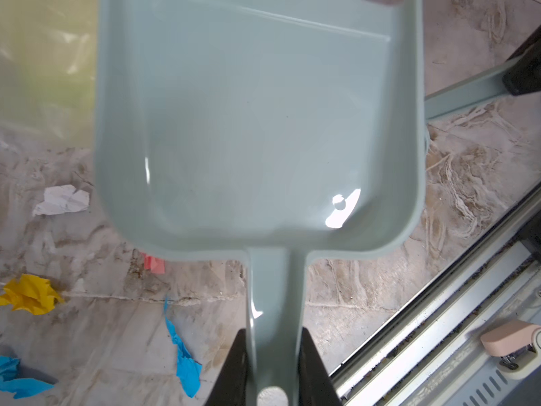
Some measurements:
**From where this photo was taken, how far away is the pan at (258,122) in centimetres?**
10.3cm

**Pixel (493,73) is how far from the pan at (258,122) in centimetres?**
15.8cm

**depth from camera for pixel (493,73)
(Unit: centimetres)**
14.7cm

**Pixel (27,149) is how far from the camera in centimetres?**
33.9cm

**Give me the depth of pixel (96,313). (Unit: centimetres)**
29.2cm

**Where along the depth axis is pixel (395,188), counting from the camera in centimetres?**
9.8cm

**Tell me the distance from the camera to pixel (117,138). (Unit: centimetres)**
8.1cm

**Would pixel (418,44) be more than 24cm from the camera in this shot?**
no

